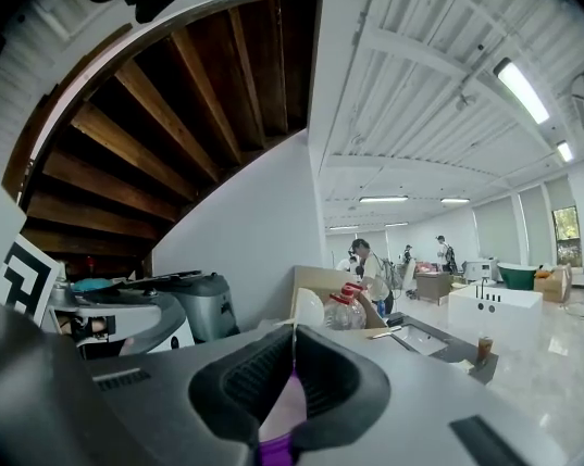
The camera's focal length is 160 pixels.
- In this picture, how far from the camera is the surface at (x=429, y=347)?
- 0.652 m.
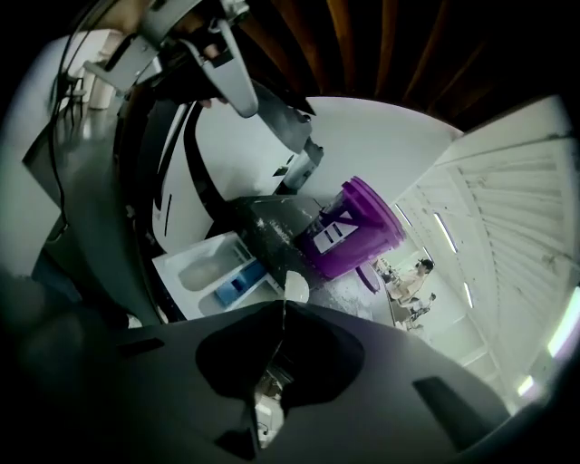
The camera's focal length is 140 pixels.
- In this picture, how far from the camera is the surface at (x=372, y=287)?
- 0.393 m.
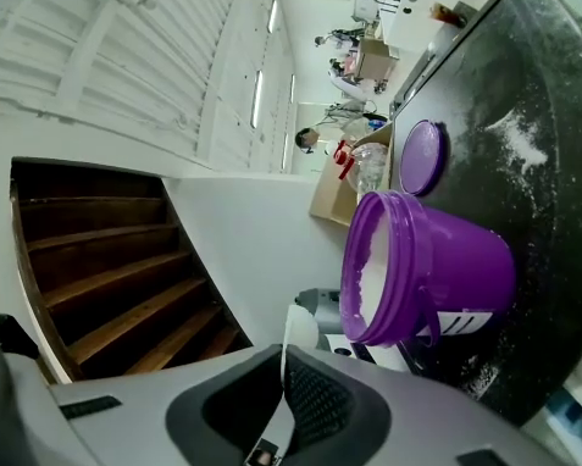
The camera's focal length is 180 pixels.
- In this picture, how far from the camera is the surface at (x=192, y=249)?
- 1.493 m.
